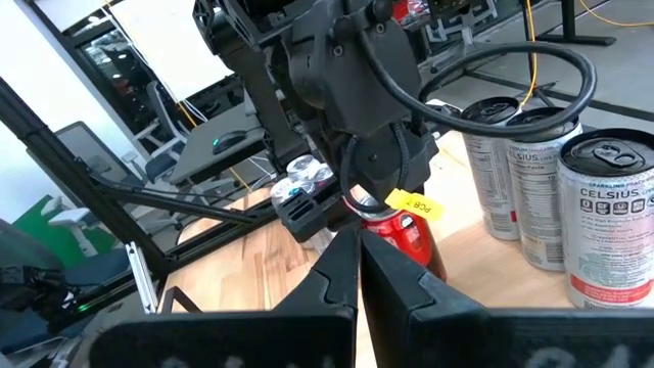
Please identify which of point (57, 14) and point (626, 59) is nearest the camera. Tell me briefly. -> Point (626, 59), by the look of it.
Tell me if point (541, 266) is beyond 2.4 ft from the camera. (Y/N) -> N
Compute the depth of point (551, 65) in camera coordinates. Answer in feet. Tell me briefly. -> Close to 8.5 ft.
